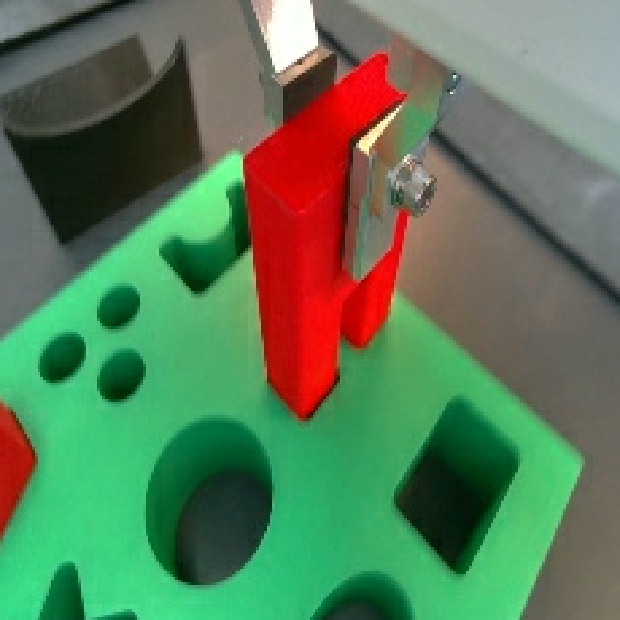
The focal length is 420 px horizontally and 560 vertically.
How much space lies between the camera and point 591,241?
28.9cm

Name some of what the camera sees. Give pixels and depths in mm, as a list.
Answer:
- board (540, 481): 179 mm

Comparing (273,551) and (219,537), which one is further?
(219,537)

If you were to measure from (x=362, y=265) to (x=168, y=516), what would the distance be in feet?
0.444

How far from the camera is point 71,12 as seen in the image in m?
0.424

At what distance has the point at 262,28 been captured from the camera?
116 millimetres

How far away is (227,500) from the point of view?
0.219m

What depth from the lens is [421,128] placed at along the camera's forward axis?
0.105 m

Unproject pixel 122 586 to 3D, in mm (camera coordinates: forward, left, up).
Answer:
(157, 71, -78)

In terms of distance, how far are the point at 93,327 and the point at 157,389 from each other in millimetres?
46

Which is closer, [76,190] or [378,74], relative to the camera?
[378,74]

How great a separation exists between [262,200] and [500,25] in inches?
2.83

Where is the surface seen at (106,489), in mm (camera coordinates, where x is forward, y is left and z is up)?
(173, 84, -56)

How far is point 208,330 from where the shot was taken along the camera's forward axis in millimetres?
209

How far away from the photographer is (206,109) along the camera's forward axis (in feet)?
1.222

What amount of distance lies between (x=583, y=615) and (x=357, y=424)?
13.1cm

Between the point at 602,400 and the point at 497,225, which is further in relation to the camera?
the point at 497,225

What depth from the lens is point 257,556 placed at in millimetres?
164
